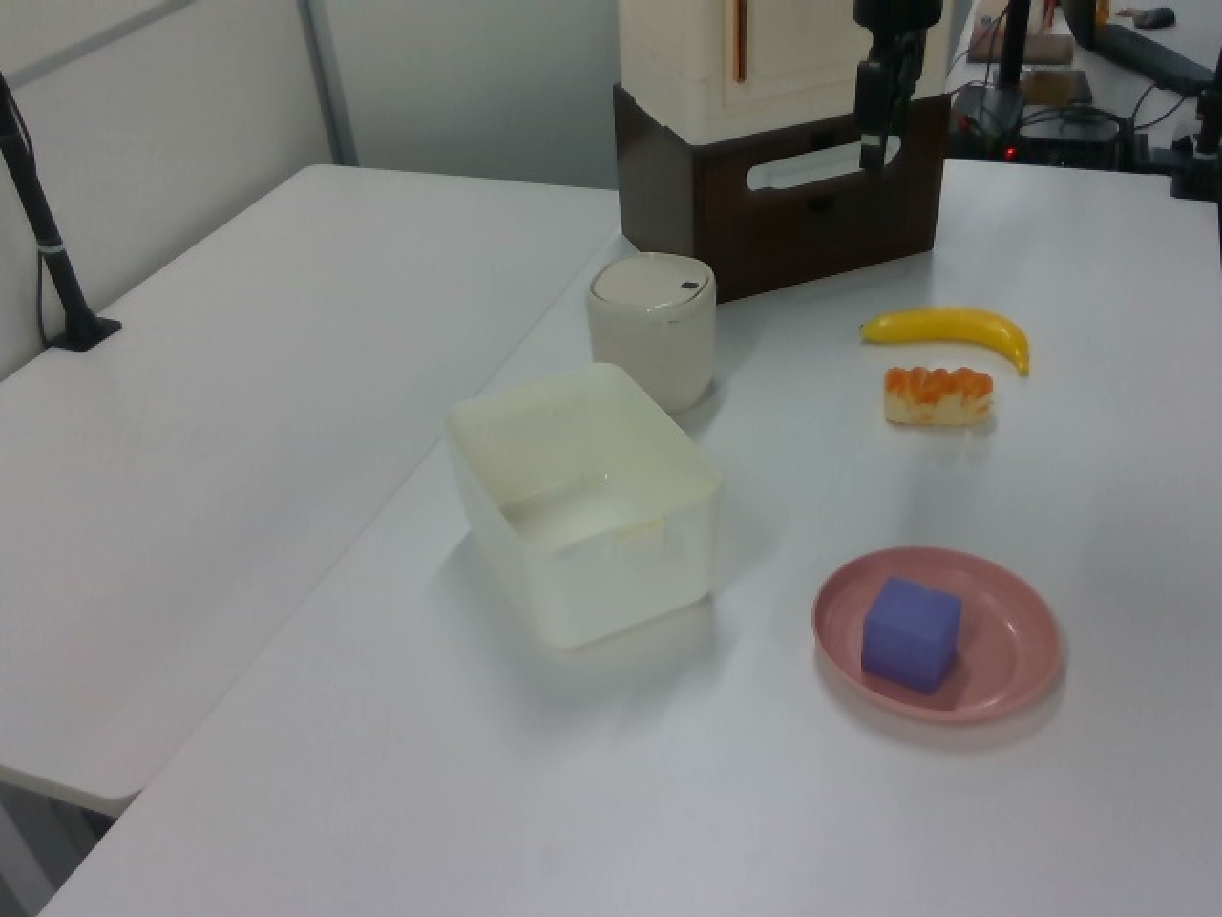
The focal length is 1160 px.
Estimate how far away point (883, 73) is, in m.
0.975
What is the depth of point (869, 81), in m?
0.984
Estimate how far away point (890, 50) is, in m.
0.990
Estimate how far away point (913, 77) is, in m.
1.060
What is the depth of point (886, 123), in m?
1.021
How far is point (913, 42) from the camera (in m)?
1.026
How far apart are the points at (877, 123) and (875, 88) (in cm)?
3.1
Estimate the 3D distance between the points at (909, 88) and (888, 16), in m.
0.115
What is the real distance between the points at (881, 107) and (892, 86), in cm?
4.5
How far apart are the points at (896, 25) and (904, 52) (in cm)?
3.6
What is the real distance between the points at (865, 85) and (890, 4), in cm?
6.6
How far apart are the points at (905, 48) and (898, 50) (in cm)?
2.7
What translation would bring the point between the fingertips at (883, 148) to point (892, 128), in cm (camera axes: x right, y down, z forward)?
1.4, -2.4, 2.2
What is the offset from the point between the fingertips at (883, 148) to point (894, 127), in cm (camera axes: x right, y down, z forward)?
1.6, -2.5, 2.0
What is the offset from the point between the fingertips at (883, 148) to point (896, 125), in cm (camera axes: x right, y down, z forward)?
1.7, -2.7, 1.8
